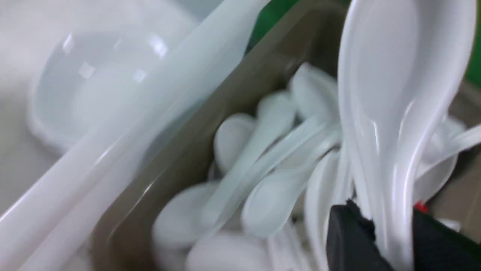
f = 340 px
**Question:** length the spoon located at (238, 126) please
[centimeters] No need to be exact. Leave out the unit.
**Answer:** 5

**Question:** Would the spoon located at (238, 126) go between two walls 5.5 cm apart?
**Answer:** yes

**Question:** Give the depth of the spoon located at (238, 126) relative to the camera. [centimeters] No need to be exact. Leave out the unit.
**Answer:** 28

